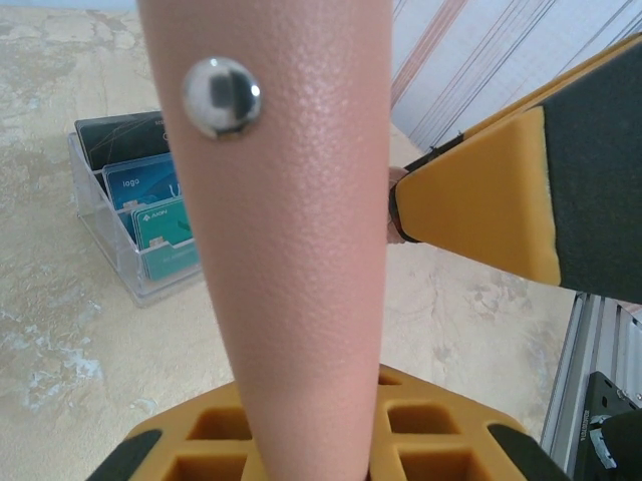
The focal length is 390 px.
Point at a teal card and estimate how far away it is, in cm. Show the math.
Position in the image: (162, 222)
Edge pixels: (154, 204), (174, 273)
Size in the image = √((174 - 154)² + (273 - 204)²) = 72 px
True size ≈ 5.6 cm
Distance = focal length × true size / size in the image = 390 × 5.6 / 72 = 30.3 cm
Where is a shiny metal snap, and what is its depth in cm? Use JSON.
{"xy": [222, 92], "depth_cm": 3.3}
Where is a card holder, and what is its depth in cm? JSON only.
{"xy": [156, 271], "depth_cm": 28.9}
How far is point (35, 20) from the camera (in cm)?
42.7
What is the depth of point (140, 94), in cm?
42.9
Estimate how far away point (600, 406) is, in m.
0.43
